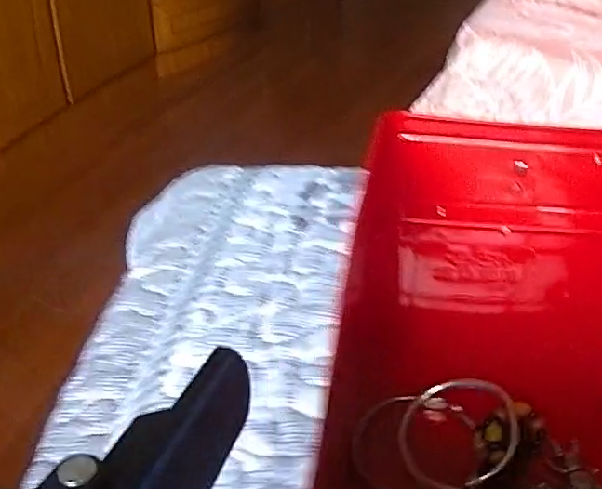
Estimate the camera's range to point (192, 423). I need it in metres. 0.094 metres
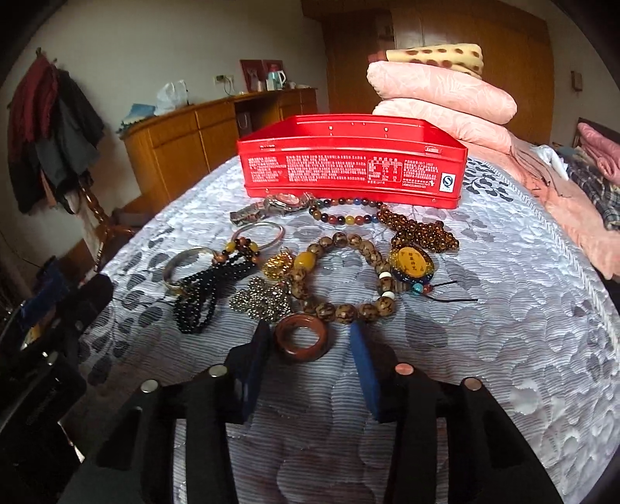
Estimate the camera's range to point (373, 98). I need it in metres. 3.060 metres
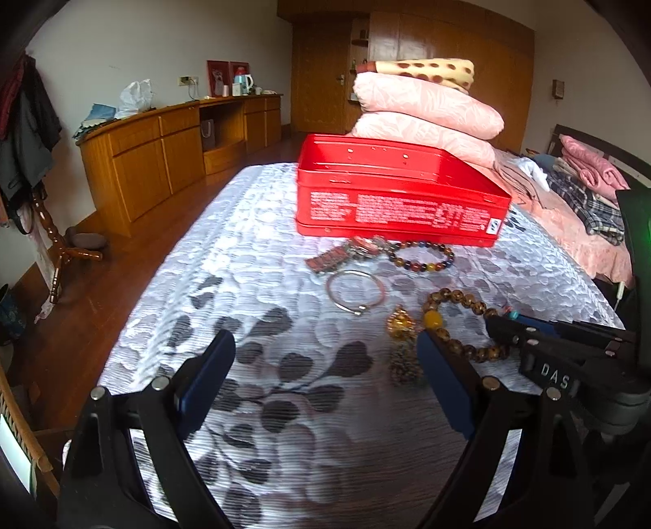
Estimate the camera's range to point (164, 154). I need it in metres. 1.216 metres
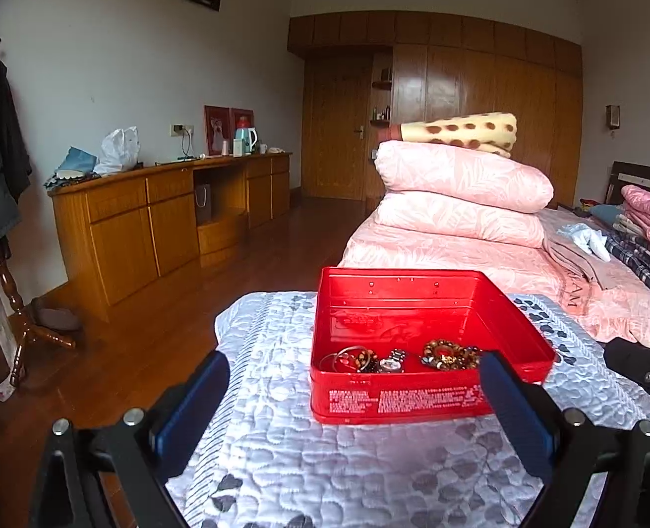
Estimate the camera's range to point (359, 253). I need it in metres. 0.909 metres
